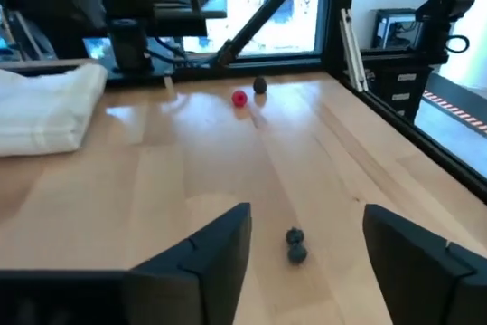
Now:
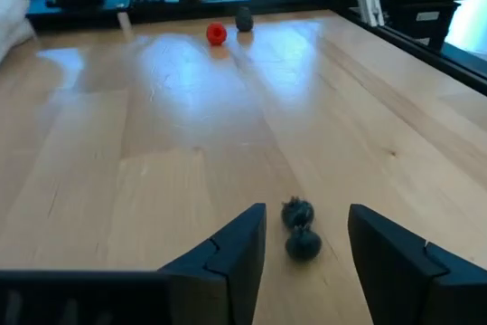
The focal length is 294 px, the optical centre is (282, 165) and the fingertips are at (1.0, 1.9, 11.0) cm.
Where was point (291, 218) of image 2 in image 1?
[291, 239]
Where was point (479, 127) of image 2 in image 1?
[421, 185]
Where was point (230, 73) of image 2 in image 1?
[250, 132]
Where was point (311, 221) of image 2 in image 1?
[302, 241]
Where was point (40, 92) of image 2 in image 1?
[119, 145]
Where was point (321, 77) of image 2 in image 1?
[314, 137]
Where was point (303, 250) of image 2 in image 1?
[296, 257]
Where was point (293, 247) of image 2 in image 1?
[291, 256]
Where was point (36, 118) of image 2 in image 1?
[122, 166]
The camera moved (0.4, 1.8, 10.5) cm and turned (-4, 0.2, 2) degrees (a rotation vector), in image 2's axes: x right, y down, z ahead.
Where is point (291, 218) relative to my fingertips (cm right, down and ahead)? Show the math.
Same point in image 1: (291, 239)
Lens distortion: small
Without the rotation = (291, 239) rotated by (4, -0.2, -2) degrees = (292, 217)
Parallax in x = 292 - 291 = 1 px, too small to triangulate
Estimated depth: about 13.4 cm
Right of the camera = (x - centre x) * depth / focal length = (291 - 282) * 13.4 / 294 = 0.4 cm
Down from the camera = (y - centre y) * depth / focal length = (218 - 165) * 13.4 / 294 = 2.4 cm
Offset = (right, down, depth) - fingertips = (0.4, 2.4, 13.4) - (1.0, 1.9, 11.0) = (-0.6, 0.5, 2.4) cm
Between the fingers? no
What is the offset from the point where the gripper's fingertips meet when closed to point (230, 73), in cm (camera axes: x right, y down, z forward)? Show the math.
Same point in image 1: (250, 132)
Lens distortion: small
Without the rotation = (250, 132) rotated by (4, -0.2, -2) degrees = (247, 112)
Parallax in y = 112 - 73 = 39 px
Pixels from centre = 112 - 165 = -53 px
Depth = (focal length * move down - pixels from centre * move ahead) / parallax = (294 * 1.8 - (-53) * 10.5) / 39 = (529.2 - (-556.5)) / 39 = 1085.7 / 39 = 27.8 cm
Right of the camera = (x - centre x) * depth / focal length = (230 - 282) * 27.8 / 294 = -4.9 cm
Down from the camera = (y - centre y) * depth / focal length = (73 - 165) * 27.8 / 294 = -8.7 cm
Offset = (right, down, depth) - fingertips = (-4.9, -8.7, 27.8) - (1.0, 1.9, 11.0) = (-5.9, -10.6, 16.8) cm
Between the fingers? no
